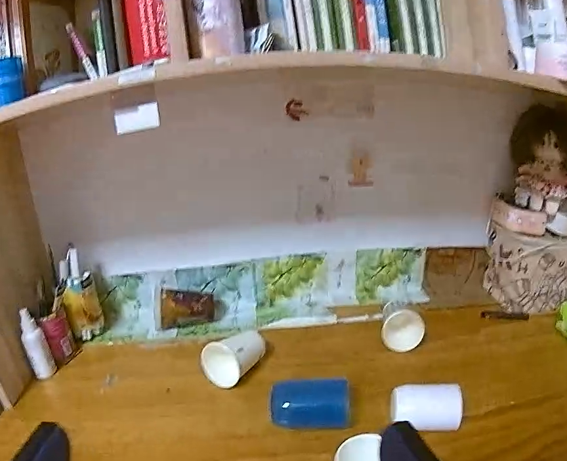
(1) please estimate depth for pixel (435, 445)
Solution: 43.5 cm, roughly.
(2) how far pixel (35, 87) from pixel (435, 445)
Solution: Roughly 76.3 cm.
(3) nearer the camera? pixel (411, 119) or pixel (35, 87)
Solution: Should be pixel (35, 87).
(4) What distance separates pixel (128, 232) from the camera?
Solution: The depth is 73.9 cm.
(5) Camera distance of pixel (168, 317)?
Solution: Approximately 70.1 cm.
